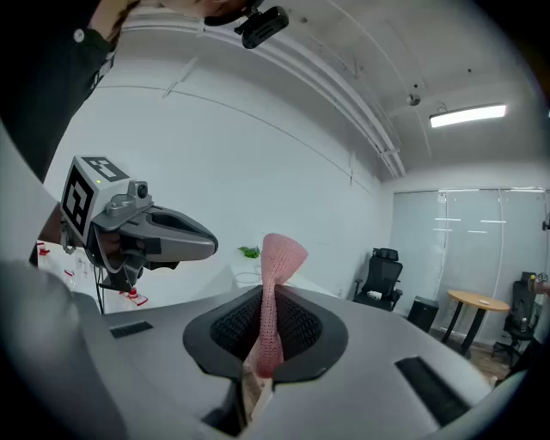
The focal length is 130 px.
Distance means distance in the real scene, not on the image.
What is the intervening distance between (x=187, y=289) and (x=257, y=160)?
1.251 metres

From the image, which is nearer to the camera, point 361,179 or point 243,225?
point 243,225

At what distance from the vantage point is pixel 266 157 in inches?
45.47

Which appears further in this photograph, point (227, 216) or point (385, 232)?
point (385, 232)

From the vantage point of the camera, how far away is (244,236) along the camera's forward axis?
43.16 inches

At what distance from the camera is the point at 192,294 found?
87.8 centimetres

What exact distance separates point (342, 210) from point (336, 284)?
1132mm

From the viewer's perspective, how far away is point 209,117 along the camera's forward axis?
86.8 centimetres

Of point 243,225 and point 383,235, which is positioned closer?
point 243,225

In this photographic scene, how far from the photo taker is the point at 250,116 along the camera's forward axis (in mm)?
1043

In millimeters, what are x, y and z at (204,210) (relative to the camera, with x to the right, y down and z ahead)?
(-541, -78, 936)

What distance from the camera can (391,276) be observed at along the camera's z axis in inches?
59.08

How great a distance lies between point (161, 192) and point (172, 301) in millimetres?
861

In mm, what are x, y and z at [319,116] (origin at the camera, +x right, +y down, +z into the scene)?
(615, -1456, 1479)

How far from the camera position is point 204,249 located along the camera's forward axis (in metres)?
0.132

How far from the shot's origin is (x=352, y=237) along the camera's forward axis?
1.914 meters

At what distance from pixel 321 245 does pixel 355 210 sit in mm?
931
